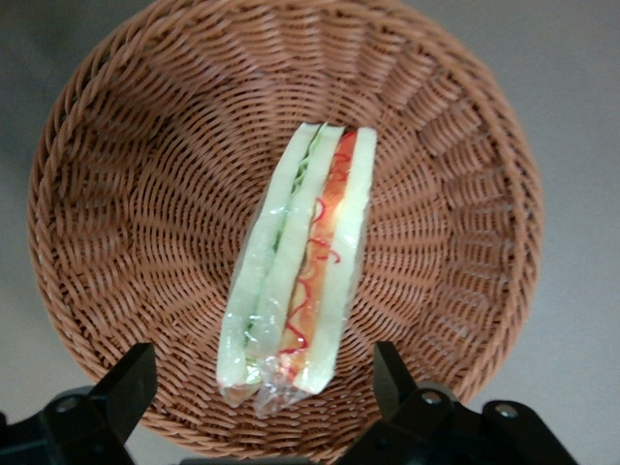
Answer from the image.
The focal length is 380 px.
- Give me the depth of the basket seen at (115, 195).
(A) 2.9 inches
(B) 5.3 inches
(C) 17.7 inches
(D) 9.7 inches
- (D) 9.7 inches
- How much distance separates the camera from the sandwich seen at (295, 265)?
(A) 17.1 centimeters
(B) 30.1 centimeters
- (A) 17.1 centimeters
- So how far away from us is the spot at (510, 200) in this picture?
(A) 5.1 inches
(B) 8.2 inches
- (B) 8.2 inches
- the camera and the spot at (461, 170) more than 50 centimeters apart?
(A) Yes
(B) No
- (B) No
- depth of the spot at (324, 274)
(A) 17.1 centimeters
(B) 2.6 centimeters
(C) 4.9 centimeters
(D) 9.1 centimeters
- (A) 17.1 centimeters
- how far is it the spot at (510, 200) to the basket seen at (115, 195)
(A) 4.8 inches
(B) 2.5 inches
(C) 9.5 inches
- (C) 9.5 inches
